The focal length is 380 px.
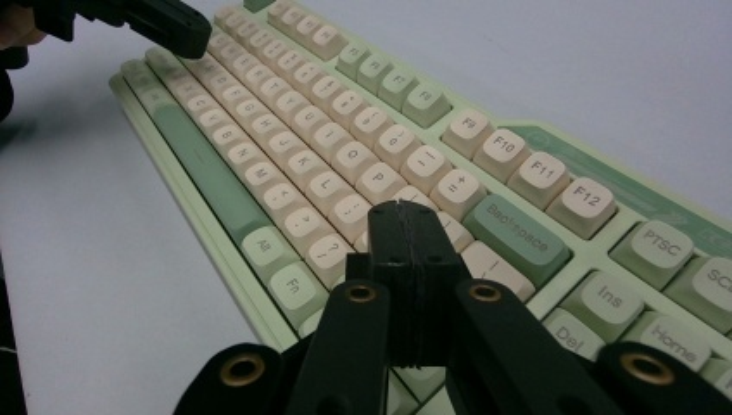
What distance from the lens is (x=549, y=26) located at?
0.871 feet

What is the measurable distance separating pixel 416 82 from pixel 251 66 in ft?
0.352

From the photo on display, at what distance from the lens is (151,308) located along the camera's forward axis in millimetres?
175

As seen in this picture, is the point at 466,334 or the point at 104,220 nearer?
the point at 466,334

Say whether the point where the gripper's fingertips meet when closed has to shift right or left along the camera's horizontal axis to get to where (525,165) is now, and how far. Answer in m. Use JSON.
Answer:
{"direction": "right", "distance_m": 0.055}

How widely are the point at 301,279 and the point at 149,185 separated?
0.139 metres

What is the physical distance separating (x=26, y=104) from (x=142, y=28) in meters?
0.174

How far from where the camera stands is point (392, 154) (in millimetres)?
168

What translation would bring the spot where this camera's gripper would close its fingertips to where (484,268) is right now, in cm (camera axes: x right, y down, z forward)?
(3.3, 1.5, 2.0)

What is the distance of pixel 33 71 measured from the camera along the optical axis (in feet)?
1.078

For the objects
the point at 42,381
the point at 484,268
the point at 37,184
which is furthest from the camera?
the point at 37,184

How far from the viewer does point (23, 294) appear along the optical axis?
0.190 meters

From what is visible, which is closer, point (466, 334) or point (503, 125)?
point (466, 334)

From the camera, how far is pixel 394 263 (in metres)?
0.075

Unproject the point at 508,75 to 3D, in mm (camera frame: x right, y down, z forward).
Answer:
(92, -84, 240)

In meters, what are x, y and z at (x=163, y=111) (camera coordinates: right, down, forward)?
(-0.119, -0.056, 0.219)

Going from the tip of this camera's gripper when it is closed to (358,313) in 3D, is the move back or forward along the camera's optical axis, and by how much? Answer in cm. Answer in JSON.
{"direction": "back", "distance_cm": 4.9}

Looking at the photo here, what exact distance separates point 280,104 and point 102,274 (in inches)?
4.99

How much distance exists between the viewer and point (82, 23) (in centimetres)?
37.5

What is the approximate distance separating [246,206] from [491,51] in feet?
0.649

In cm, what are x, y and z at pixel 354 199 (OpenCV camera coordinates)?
(-0.4, -0.3, 16.0)

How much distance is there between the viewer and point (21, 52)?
240mm

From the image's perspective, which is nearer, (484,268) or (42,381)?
(484,268)

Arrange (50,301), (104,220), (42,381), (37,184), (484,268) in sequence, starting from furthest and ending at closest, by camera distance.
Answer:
(37,184) → (104,220) → (50,301) → (42,381) → (484,268)

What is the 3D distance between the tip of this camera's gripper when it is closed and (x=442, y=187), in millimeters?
48

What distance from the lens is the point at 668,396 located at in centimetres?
4.8

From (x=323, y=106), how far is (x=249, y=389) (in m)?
0.168
